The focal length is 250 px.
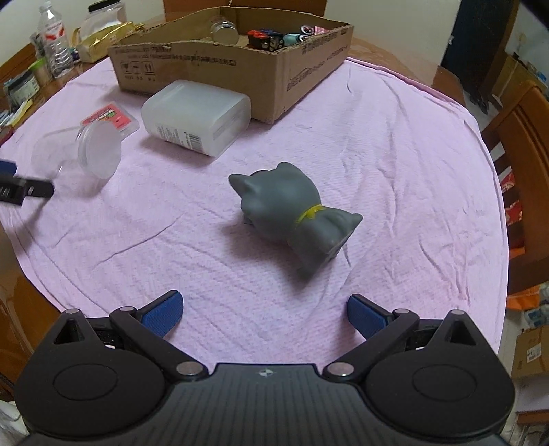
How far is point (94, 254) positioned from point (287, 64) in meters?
0.22

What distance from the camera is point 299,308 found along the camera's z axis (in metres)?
0.15

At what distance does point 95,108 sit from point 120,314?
328 millimetres

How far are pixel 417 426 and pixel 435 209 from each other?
0.20m

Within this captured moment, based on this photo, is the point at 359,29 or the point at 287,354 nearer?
the point at 287,354

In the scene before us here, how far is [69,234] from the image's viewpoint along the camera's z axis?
0.558 feet

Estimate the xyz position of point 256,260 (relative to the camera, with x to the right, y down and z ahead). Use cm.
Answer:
(-0.6, 1.6, 16.5)

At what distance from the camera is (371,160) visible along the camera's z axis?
21.0 cm

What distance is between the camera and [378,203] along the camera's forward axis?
7.32 inches

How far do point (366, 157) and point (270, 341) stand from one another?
0.17 m

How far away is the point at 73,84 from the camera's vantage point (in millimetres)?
324

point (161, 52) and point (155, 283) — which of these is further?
point (161, 52)

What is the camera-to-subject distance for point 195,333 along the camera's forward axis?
0.14 metres

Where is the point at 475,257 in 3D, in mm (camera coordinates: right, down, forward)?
(177, 19, 162)

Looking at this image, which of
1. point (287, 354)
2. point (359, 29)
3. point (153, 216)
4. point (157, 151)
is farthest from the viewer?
point (359, 29)

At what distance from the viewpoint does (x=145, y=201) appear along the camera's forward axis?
187mm

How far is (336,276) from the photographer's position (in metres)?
0.16

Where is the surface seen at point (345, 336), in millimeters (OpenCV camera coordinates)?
(47, 60, 139)

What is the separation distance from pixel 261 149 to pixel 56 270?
205mm

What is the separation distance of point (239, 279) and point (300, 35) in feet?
1.08

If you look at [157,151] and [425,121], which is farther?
[425,121]

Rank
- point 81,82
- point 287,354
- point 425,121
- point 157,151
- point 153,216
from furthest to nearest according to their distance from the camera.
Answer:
point 81,82 → point 425,121 → point 157,151 → point 153,216 → point 287,354

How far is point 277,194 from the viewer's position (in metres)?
0.14
